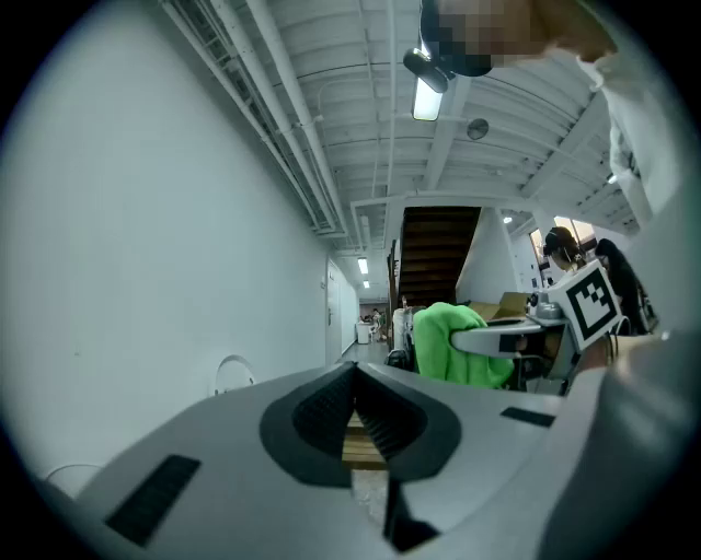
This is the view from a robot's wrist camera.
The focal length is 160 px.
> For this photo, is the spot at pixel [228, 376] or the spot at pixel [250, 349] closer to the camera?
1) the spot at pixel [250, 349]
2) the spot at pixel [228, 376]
2) the spot at pixel [228, 376]
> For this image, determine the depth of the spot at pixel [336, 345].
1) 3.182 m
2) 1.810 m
1) 3.182 m
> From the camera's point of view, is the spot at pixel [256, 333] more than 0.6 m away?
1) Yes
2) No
1) Yes
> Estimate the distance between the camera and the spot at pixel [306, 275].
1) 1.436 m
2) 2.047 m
2) 2.047 m
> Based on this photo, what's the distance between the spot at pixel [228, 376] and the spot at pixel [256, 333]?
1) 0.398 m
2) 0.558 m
1) 0.398 m
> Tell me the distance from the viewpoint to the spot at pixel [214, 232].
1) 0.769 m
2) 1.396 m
1) 0.769 m
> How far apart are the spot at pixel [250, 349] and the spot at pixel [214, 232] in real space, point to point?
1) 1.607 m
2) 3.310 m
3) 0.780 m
3) 0.780 m
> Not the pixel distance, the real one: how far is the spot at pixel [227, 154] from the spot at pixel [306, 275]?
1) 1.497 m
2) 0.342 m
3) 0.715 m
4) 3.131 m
1) 1.497 m
